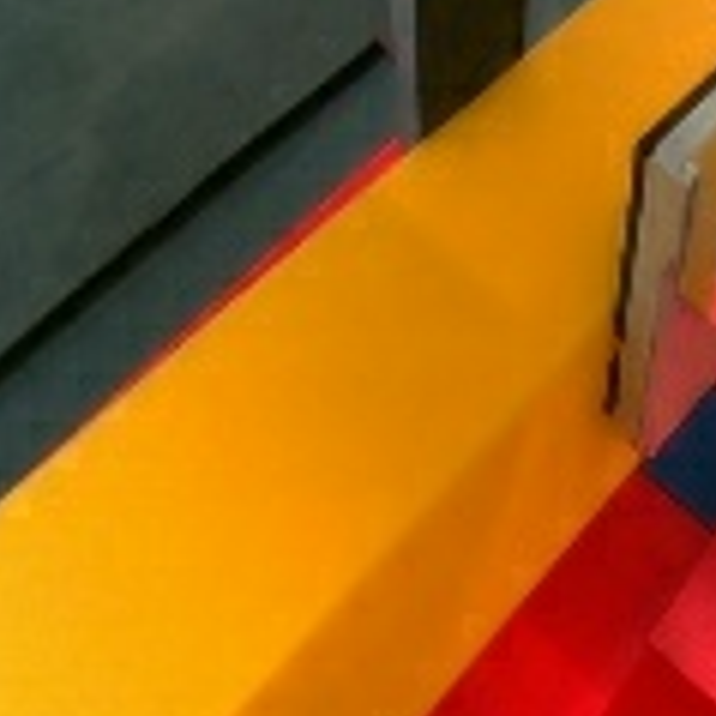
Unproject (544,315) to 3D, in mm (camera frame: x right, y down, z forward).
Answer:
(25, -4, 123)

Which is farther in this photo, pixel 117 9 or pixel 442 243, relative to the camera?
pixel 117 9

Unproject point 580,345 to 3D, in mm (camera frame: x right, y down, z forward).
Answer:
(29, -1, 120)

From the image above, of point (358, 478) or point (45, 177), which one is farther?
point (45, 177)

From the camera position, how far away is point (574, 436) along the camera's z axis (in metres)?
0.128

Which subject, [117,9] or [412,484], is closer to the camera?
[412,484]

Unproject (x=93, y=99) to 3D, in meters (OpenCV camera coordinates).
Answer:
(-0.092, -0.068, 0.357)

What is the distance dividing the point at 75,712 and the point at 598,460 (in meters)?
0.076

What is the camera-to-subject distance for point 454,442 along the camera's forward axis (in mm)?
113

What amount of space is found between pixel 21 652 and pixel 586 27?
0.109 meters

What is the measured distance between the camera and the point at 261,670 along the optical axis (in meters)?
0.100

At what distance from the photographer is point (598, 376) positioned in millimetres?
126

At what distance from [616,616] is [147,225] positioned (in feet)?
0.716

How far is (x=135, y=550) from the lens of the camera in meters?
0.110

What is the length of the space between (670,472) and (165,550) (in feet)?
0.508

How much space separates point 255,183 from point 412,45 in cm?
25.2

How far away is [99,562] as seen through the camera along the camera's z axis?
0.359ft

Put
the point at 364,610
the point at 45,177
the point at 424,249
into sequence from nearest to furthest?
the point at 364,610
the point at 424,249
the point at 45,177

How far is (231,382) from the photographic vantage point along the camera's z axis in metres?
0.122

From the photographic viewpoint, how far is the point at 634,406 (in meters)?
0.123

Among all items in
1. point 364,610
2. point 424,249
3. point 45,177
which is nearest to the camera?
point 364,610

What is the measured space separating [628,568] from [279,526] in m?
0.132

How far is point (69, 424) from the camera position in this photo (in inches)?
12.87
